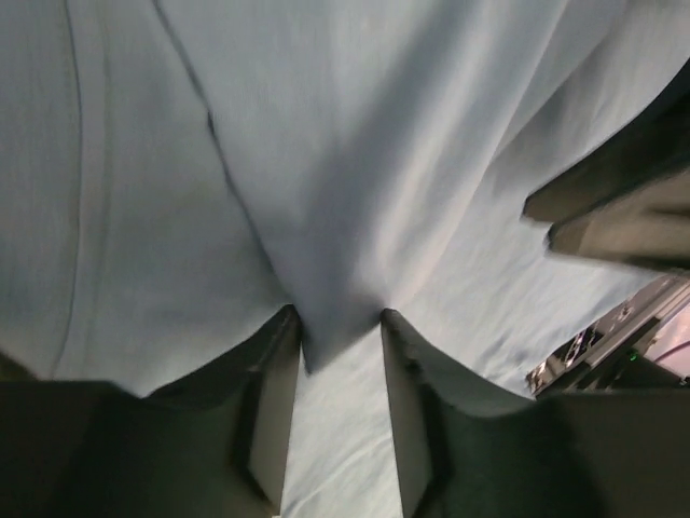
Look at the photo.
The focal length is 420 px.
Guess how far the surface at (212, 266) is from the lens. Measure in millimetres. 143 millimetres
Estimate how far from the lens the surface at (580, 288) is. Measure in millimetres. 361 millimetres
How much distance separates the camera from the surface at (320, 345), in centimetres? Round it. 15 centimetres
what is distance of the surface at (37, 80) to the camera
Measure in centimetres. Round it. 10 centimetres
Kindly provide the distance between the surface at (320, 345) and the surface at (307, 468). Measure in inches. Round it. 4 inches
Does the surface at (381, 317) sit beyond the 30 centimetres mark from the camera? no
